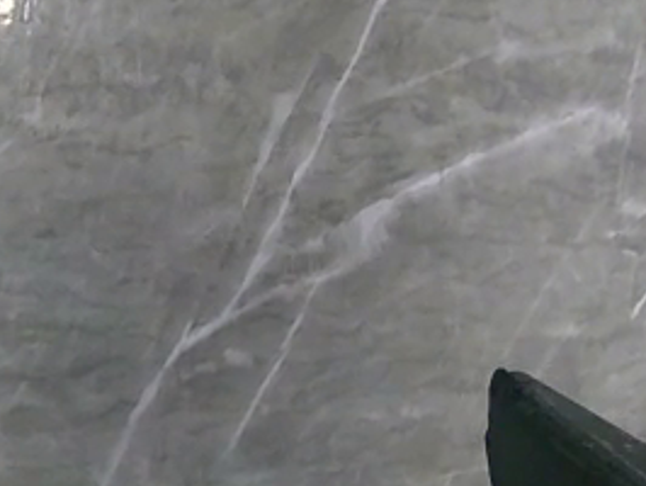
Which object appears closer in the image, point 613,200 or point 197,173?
point 197,173

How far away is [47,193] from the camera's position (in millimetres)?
253

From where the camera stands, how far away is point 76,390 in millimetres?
263

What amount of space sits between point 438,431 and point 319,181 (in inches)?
3.55

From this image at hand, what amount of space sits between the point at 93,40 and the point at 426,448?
0.526 feet

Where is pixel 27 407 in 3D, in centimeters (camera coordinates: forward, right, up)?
(25.9, -8.3, -4.6)

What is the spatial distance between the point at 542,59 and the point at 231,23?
9.8cm

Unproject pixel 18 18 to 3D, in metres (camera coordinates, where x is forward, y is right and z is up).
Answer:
(0.244, -0.080, 0.059)

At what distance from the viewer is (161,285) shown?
0.876 feet

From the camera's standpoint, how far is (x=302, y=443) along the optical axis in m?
0.289

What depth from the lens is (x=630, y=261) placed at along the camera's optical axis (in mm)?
318

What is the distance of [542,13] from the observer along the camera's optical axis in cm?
29.5

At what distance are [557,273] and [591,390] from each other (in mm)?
43

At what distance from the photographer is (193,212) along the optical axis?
0.267 metres

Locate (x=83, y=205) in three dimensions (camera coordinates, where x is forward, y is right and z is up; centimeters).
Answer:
(25.6, -6.6, 1.0)

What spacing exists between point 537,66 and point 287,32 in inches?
3.16

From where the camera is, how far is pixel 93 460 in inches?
10.54

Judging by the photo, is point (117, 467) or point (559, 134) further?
point (559, 134)

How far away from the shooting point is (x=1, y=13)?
242mm

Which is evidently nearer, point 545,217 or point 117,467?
point 117,467

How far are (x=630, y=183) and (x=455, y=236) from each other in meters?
0.063
